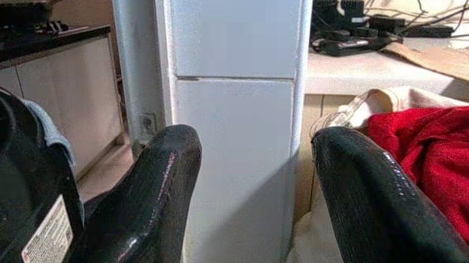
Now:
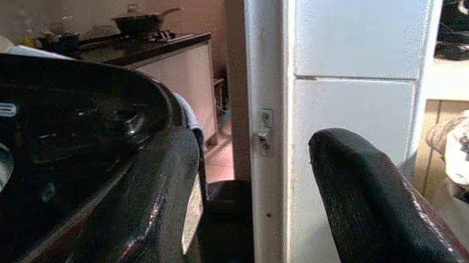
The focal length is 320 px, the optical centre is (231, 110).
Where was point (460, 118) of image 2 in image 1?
[336, 114]
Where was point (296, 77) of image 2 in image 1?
[177, 77]
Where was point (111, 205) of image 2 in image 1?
on the gripper
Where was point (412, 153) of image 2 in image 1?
[295, 151]
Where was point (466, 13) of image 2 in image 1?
[343, 13]
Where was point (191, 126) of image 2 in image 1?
[49, 141]
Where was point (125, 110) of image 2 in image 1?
out of view
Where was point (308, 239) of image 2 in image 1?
[203, 244]
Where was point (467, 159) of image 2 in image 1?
hidden
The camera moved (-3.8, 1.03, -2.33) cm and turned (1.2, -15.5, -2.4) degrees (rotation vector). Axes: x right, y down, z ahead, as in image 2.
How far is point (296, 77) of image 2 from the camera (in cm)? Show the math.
Match in image 1: (177, 77)
Lens distortion: small
With the camera's turn undone = (177, 77) rotated by (-1.2, 15.5, 2.4) degrees = (265, 84)
Disparity in x = 265 - 296 = -31 px
Pixels from centre = 265 - 231 = 34 px
Depth = (focal length * move right - pixels from centre * move ahead) / disparity = (320 * (-3.8) - 34 * (-2.33)) / (-31) = (-1216 - (-79.22)) / (-31) = -1136.78 / (-31) = 36.7 cm
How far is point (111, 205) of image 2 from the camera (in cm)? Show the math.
Match in image 1: it moves with the camera, so can't triangulate
Depth by eye ≈ 6.5 cm
